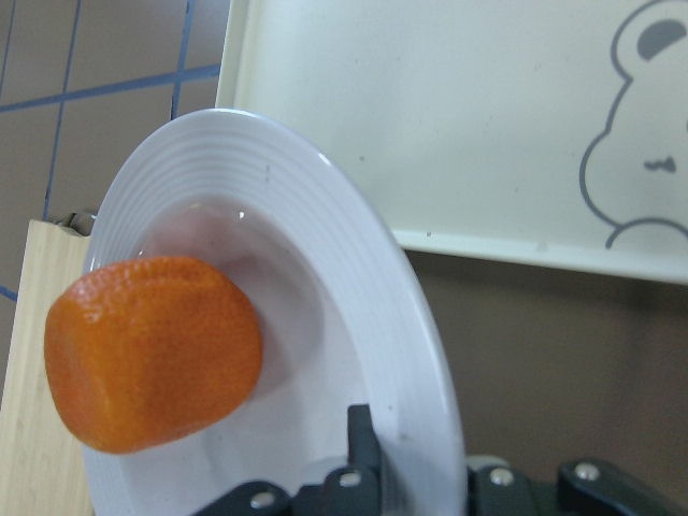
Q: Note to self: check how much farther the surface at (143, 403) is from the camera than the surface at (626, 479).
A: 59 millimeters
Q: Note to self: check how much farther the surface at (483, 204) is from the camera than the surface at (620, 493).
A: 138 millimeters
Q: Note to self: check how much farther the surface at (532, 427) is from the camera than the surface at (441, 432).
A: 99 millimeters
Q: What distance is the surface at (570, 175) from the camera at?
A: 214 millimeters
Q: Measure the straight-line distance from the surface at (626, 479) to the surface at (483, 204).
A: 152 millimeters
